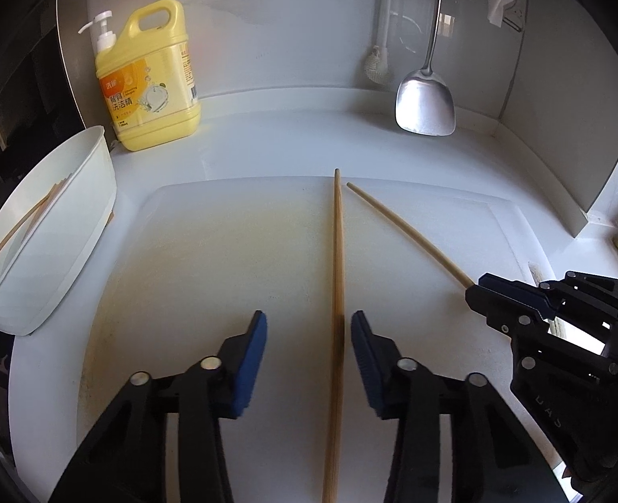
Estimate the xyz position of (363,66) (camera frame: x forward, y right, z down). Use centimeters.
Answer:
(28.9, 8.3, -28.2)

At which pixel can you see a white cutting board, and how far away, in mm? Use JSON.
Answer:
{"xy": [189, 293], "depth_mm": 139}

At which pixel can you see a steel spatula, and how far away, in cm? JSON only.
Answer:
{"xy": [425, 101], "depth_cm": 25.6}

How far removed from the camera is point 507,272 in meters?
0.148

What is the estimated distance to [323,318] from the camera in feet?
0.427

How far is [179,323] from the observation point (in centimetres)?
12.6

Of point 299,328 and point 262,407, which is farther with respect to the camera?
point 299,328

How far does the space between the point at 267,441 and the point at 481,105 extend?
0.550m

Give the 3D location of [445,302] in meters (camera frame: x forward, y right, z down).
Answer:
(0.135, 0.086, 0.032)

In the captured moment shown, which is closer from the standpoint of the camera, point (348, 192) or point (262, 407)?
point (262, 407)

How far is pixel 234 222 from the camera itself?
0.571 ft

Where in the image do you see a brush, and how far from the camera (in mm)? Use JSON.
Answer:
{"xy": [379, 65], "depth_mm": 271}

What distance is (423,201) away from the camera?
19.1 centimetres

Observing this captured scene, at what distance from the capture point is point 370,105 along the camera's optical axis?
33.1cm

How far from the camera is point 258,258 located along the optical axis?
155 millimetres

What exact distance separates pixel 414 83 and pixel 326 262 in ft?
0.900

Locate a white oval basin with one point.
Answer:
(49, 245)

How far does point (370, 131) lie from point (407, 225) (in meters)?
0.186

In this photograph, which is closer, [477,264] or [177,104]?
[477,264]

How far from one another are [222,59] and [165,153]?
16.7cm

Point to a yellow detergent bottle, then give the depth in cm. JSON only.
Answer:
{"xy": [149, 77], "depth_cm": 20.1}

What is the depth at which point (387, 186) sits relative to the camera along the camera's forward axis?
20.2 centimetres
